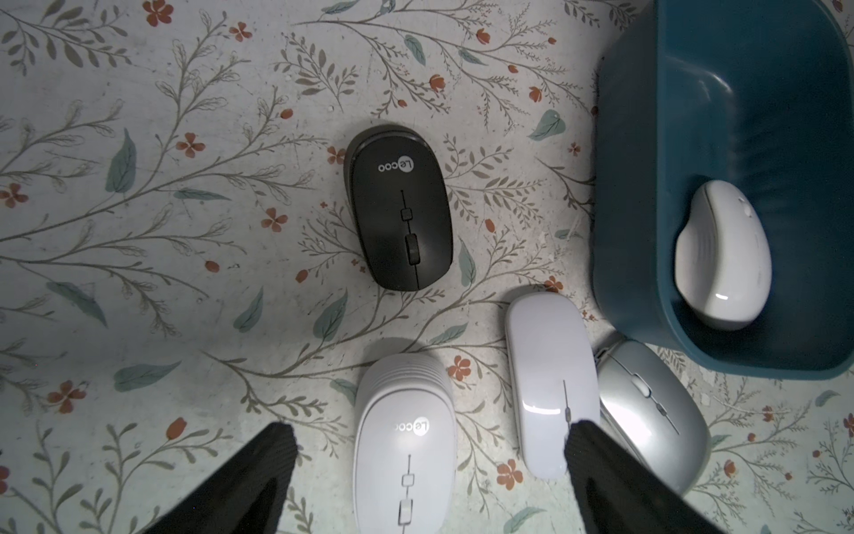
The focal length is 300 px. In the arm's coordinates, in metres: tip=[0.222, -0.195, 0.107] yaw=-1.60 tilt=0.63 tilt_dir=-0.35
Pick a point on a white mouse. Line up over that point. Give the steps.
White mouse: at (722, 265)
Spot straight below the gripper: (397, 383)
Gap right in the picture ≈ 0.228 m
Gap up in the picture ≈ 0.064 m
Picture right, in the arm's axes = (cos(yaw), sin(yaw)) = (cos(-1.60), sin(-1.60)) = (-0.029, -1.000)
Picture up, in the arm's axes = (-sin(yaw), cos(yaw)) = (1.000, -0.029)
Move = gap right × picture right + gap up × picture up = 0.228 × (-0.029, -1.000) + 0.064 × (1.000, -0.029) = (0.057, -0.230) m
Goal = tip + move = (0.222, -0.195) + (0.057, -0.230) = (0.279, -0.425) m
Distance to move = √(0.057² + (-0.230)²) = 0.237 m
Lined up before the move (within 0.02 m)? 0.237 ≥ 0.02, so no
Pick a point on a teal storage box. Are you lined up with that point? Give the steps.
Teal storage box: at (725, 80)
Spot straight below the gripper: (397, 383)
Gap right in the picture ≈ 0.282 m
Gap up in the picture ≈ 0.217 m
Picture right, in the arm's axes = (cos(yaw), sin(yaw)) = (cos(-1.60), sin(-1.60)) = (-0.029, -1.000)
Picture up, in the arm's axes = (-sin(yaw), cos(yaw)) = (1.000, -0.029)
Move = gap right × picture right + gap up × picture up = 0.282 × (-0.029, -1.000) + 0.217 × (1.000, -0.029) = (0.209, -0.288) m
Goal = tip + move = (0.222, -0.195) + (0.209, -0.288) = (0.431, -0.483) m
Distance to move = √(0.209² + (-0.288)²) = 0.356 m
Lined up (within 0.02 m)? 0.356 ≥ 0.02, so no
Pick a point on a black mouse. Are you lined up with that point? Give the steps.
Black mouse: at (392, 173)
Spot straight below the gripper: (397, 383)
Gap right in the picture ≈ -0.004 m
Gap up in the picture ≈ 0.108 m
Picture right, in the arm's axes = (cos(yaw), sin(yaw)) = (cos(-1.60), sin(-1.60)) = (-0.029, -1.000)
Picture up, in the arm's axes = (-sin(yaw), cos(yaw)) = (1.000, -0.029)
Move = gap right × picture right + gap up × picture up = -0.004 × (-0.029, -1.000) + 0.108 × (1.000, -0.029) = (0.108, 0.001) m
Goal = tip + move = (0.222, -0.195) + (0.108, 0.001) = (0.330, -0.194) m
Distance to move = √(0.108² + 0.001²) = 0.108 m
Lined up (within 0.02 m)? 0.108 ≥ 0.02, so no
